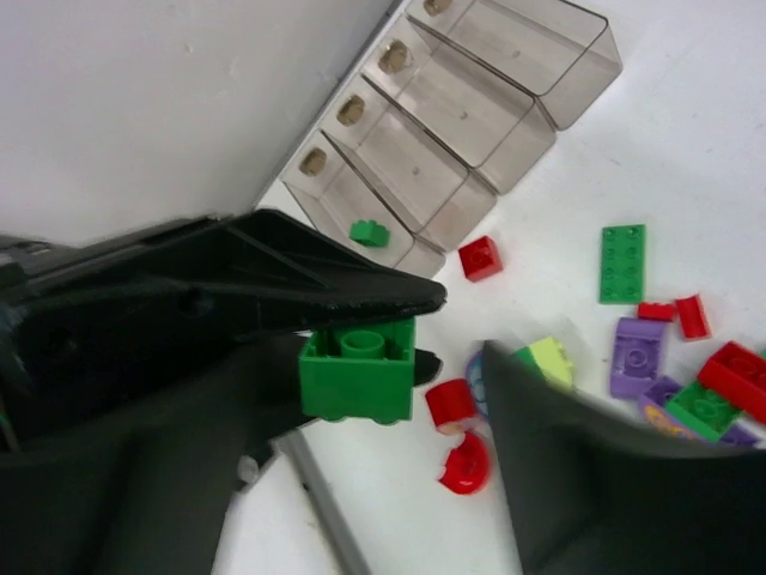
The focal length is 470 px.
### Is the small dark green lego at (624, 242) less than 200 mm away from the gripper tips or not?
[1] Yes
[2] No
2

